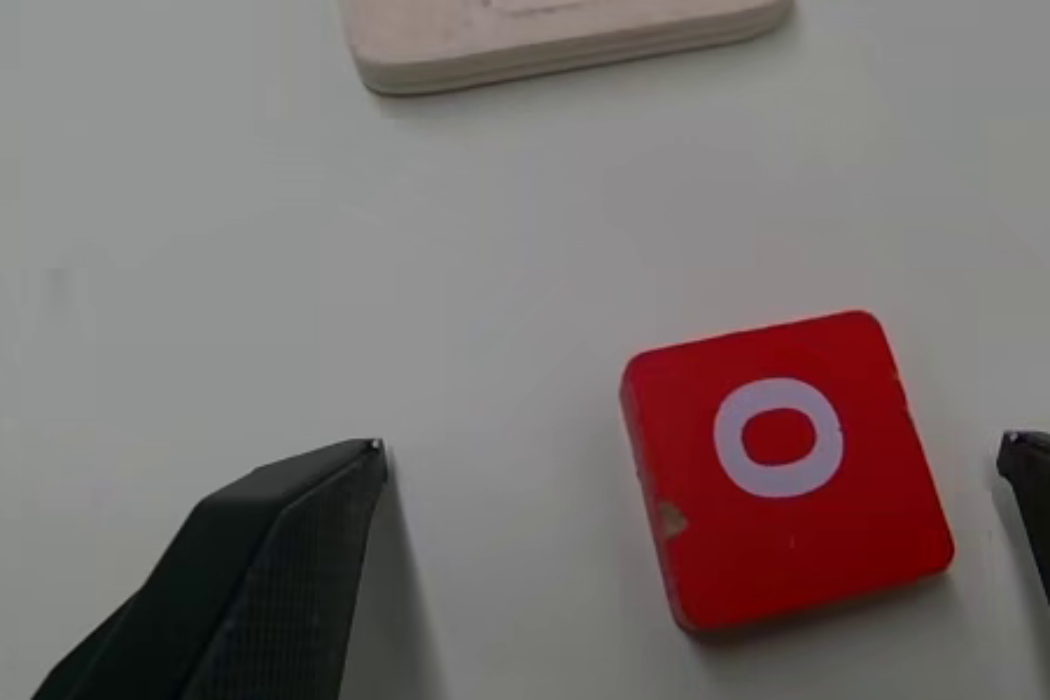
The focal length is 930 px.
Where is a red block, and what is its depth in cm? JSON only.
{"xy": [792, 498], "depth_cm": 9.5}
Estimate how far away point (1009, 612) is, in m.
0.10
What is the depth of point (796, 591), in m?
0.09
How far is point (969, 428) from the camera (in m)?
0.11
